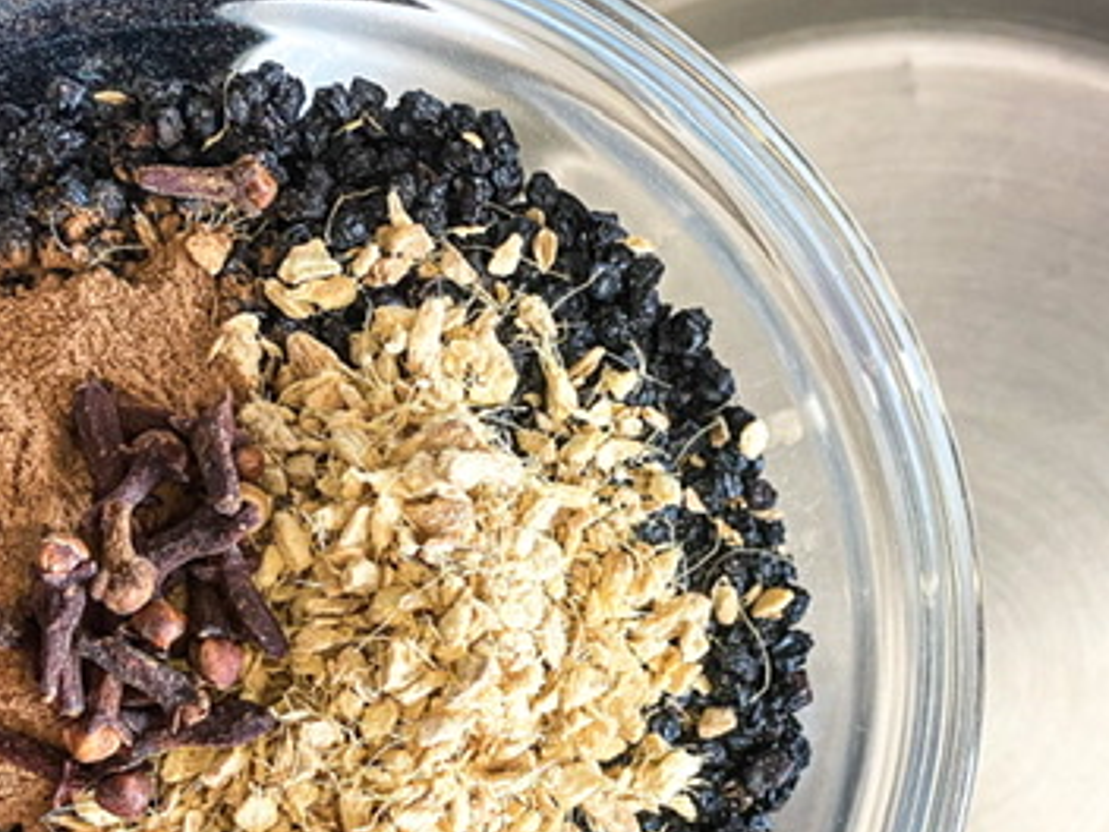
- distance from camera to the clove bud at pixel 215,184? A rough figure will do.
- around 0.27 m
